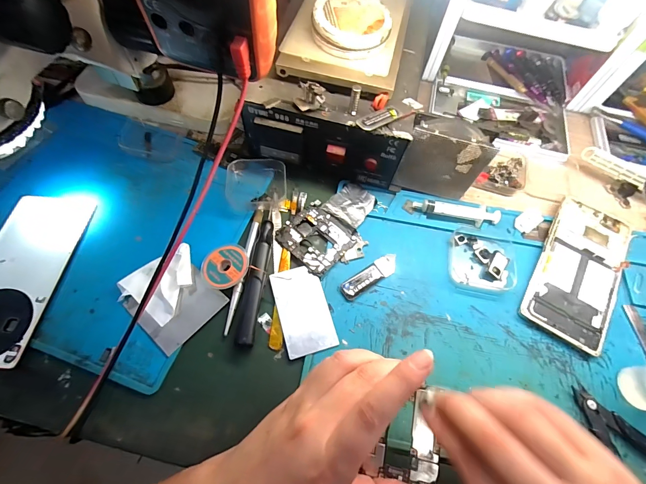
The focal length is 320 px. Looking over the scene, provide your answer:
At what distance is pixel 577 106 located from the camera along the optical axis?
0.438 meters

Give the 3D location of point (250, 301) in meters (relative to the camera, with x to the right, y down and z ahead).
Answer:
(-0.066, 0.054, 0.287)

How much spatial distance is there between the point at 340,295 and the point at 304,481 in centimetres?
15.2

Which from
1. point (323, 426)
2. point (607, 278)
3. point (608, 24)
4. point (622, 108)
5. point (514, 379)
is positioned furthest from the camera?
point (622, 108)

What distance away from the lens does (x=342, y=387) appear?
208mm

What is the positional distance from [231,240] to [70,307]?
15.1 centimetres

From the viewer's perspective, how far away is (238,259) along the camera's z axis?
29.8cm

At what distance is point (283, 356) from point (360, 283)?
0.323 feet

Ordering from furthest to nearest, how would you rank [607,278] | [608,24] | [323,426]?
[608,24]
[607,278]
[323,426]

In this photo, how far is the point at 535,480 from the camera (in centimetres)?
16.1

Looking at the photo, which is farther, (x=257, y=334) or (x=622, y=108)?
(x=622, y=108)

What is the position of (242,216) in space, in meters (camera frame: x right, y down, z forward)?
(-0.085, -0.027, 0.337)

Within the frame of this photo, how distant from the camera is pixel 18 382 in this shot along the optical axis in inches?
10.24

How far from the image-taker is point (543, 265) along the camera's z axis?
1.060 ft

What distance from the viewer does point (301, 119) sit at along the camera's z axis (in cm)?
29.8

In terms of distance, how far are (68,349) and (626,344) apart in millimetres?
503

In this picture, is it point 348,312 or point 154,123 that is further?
point 154,123

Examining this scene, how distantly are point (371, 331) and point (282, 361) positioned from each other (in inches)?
3.35

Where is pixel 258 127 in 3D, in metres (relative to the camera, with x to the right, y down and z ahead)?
(-0.064, -0.114, 0.314)

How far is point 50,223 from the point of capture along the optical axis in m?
0.328

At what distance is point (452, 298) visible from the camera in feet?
1.024

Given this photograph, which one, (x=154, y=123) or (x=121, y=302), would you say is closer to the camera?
(x=121, y=302)

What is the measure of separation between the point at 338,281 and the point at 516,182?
9.76 inches
